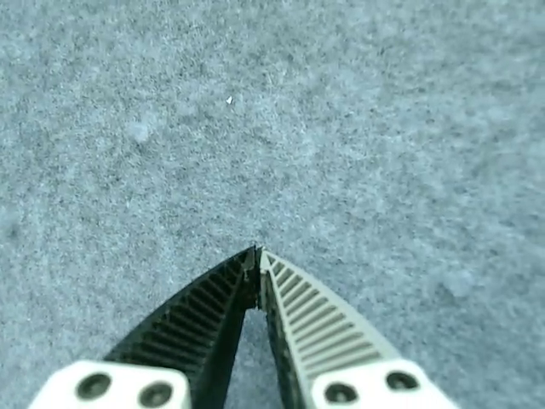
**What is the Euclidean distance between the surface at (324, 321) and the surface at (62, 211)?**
12.6cm

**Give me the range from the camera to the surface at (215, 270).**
11.3cm

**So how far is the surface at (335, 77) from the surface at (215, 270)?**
6.9cm

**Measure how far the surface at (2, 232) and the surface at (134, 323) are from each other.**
8.2cm

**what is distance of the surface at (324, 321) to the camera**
9.1cm

